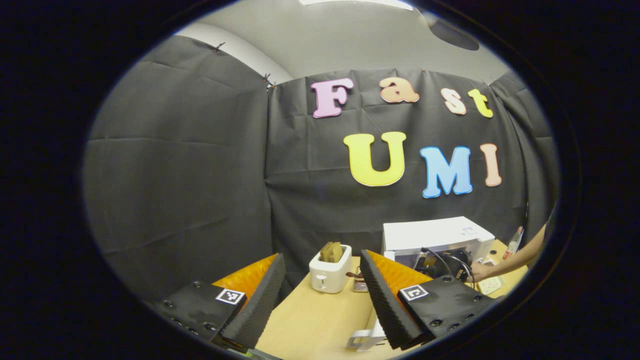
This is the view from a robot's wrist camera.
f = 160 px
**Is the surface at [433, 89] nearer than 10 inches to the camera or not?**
No

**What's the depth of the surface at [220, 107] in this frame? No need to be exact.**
The camera sees the surface at [220, 107] at a depth of 25 inches.

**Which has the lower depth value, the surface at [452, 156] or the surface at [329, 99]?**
Of the surface at [452, 156] and the surface at [329, 99], the shallower in depth is the surface at [452, 156].

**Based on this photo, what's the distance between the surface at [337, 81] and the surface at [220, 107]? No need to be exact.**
The actual distance between the surface at [337, 81] and the surface at [220, 107] is close to 31 inches.

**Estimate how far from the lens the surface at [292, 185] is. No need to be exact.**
Seen from the camera, the surface at [292, 185] lies at a depth of 37 inches.

